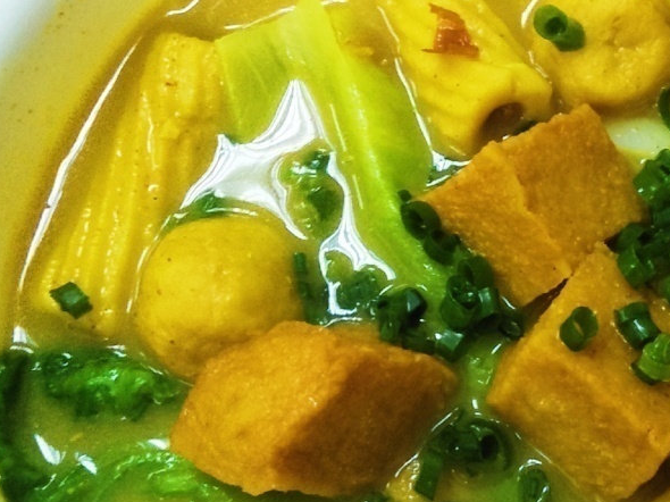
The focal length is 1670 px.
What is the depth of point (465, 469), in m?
0.259
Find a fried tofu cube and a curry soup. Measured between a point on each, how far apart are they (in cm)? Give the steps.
Fried tofu cube: at (310, 411), depth ≈ 23.9 cm
Curry soup: at (555, 354), depth ≈ 24.7 cm
Gap across the image ≈ 3.6 cm
Depth gap = 24.7 - 23.9 = 0.8 cm
Straight-line distance = √(gap across the image² + depth gap²) = √(3.6² + 0.8²) = 3.7 cm
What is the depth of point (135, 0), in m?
0.268
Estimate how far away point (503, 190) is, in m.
0.250
